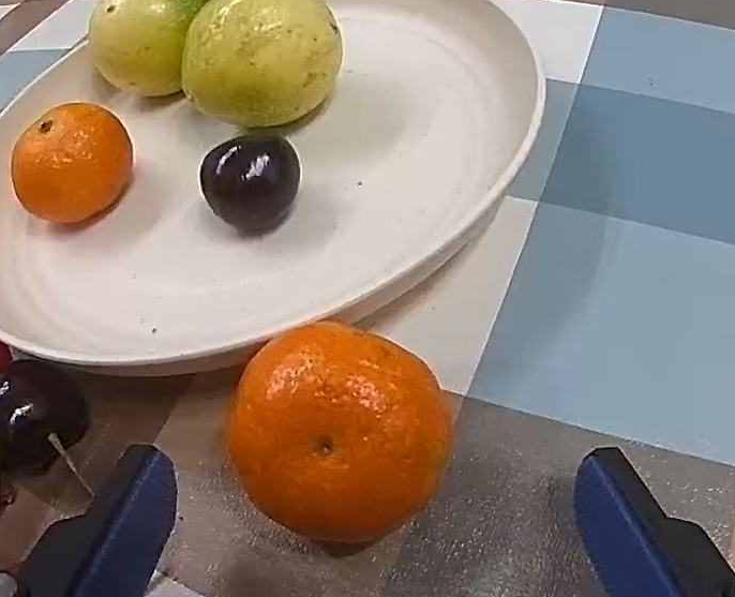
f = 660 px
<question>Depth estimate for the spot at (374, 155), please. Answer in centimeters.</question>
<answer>22.0</answer>
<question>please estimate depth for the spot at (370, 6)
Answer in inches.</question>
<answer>10.6</answer>
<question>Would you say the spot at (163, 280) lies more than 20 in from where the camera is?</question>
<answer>no</answer>
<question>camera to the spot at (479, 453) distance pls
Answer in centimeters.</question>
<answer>15.1</answer>
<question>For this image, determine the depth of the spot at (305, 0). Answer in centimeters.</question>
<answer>20.9</answer>
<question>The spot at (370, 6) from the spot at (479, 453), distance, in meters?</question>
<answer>0.204</answer>
